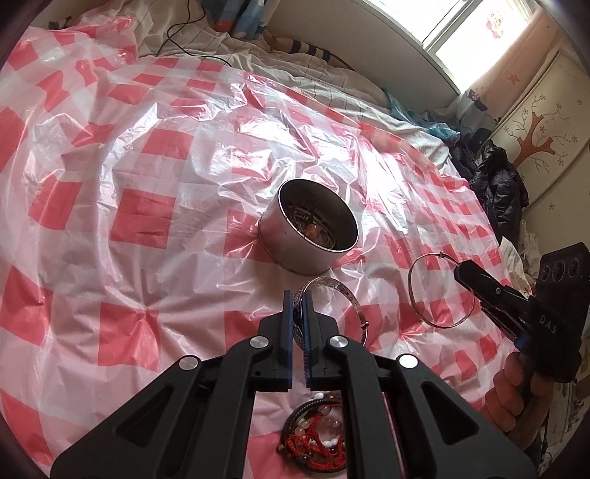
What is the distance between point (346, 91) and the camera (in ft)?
2.252

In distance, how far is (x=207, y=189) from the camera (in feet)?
0.723

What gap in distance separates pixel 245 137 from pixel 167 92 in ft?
0.563

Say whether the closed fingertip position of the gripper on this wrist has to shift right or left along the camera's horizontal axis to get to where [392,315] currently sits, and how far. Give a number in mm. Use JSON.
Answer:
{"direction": "right", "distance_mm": 119}

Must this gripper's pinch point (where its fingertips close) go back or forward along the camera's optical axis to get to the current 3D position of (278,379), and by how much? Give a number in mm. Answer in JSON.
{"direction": "back", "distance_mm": 66}

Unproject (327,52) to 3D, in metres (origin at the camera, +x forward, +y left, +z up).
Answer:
(0.735, -0.150, 0.820)

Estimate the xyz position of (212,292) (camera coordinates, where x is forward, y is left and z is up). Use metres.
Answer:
(0.176, 0.066, -0.043)

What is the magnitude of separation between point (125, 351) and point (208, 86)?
444 millimetres

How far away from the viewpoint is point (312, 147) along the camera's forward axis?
1.274 ft

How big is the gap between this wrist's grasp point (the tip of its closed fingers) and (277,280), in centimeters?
8.6

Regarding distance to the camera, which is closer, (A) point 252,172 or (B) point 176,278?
(B) point 176,278

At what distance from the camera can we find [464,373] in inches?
9.20

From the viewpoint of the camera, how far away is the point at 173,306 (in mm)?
161

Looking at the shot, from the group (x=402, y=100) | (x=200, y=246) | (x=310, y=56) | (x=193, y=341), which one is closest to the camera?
(x=193, y=341)

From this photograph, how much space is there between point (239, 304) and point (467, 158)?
128.4 centimetres

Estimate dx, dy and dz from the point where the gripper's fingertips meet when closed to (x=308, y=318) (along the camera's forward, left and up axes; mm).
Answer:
(-34, -7, 0)

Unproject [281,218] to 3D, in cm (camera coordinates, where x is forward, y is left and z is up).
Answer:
(20.1, 1.0, 1.9)

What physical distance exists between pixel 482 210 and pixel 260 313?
87.9 centimetres

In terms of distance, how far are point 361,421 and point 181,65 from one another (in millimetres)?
600

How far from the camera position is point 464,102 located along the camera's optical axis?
842 mm

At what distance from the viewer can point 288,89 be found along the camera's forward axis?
47.2 cm

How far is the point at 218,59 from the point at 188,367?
62.1 centimetres

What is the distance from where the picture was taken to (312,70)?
0.625 metres

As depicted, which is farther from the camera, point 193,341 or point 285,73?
point 285,73

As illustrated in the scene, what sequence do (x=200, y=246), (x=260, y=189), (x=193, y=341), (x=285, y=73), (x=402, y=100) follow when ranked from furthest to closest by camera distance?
(x=402, y=100), (x=285, y=73), (x=260, y=189), (x=200, y=246), (x=193, y=341)

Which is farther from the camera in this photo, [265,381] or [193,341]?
[193,341]

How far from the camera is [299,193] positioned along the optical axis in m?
0.255
